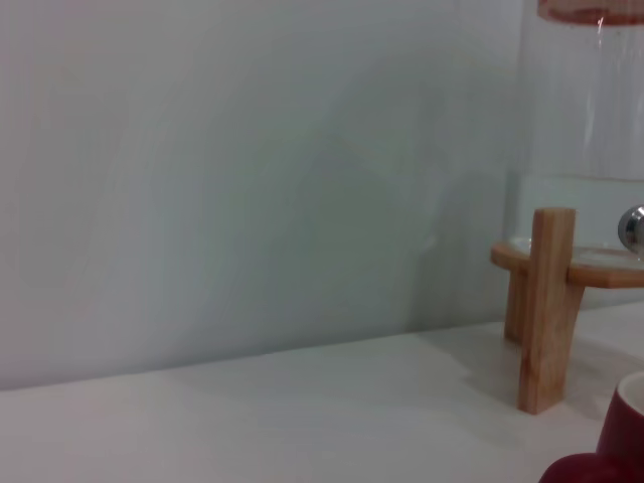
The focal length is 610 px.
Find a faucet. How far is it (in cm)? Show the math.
Position in the image: (634, 229)
Opposite edges: (630, 208), (630, 251)
Size in the image = 251 - 208 = 43 px
Real size ~ 2.8 cm
Depth = focal length * real size / size in the image = 610 * 2.8 / 43 = 39.7 cm
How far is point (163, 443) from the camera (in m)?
0.367
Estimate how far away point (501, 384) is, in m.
0.475
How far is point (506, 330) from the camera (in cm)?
59.2
